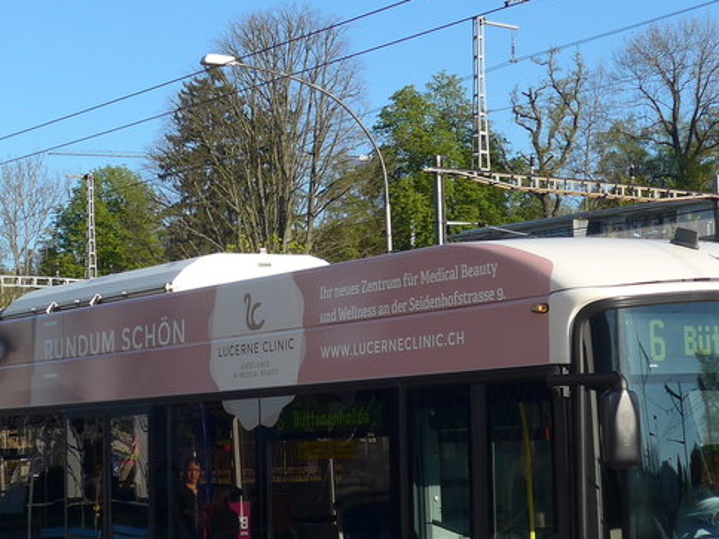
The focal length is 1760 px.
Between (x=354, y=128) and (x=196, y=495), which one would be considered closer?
(x=196, y=495)

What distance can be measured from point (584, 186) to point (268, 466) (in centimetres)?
2241

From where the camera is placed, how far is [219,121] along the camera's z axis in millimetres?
51379

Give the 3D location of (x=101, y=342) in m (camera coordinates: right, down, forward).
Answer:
(-1.94, 0.55, 13.17)

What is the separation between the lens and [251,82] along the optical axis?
5033 centimetres

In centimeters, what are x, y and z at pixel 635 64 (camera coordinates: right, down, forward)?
(1166, -867, 7503)

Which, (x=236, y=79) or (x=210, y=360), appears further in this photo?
(x=236, y=79)

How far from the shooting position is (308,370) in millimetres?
10876

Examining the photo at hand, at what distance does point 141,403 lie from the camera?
12.6 m

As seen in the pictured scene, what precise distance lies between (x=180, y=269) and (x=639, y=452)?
5.54 meters

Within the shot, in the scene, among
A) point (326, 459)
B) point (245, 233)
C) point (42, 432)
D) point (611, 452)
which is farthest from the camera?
point (245, 233)

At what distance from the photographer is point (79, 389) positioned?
43.9 ft

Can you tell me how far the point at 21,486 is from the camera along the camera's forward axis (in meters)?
14.1

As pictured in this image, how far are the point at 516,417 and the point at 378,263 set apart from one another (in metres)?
1.61

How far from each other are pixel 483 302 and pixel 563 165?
56.4 metres

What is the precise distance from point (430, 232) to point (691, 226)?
208 ft

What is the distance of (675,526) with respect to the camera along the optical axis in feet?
28.4

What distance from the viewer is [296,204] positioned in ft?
165

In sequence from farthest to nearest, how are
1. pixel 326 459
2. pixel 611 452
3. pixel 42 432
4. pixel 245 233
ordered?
pixel 245 233 → pixel 42 432 → pixel 326 459 → pixel 611 452

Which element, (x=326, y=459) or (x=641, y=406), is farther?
(x=326, y=459)

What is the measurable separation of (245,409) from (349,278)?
4.48ft

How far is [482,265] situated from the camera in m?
9.58

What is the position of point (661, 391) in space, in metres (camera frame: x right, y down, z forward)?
(1.51, 0.61, 8.81)
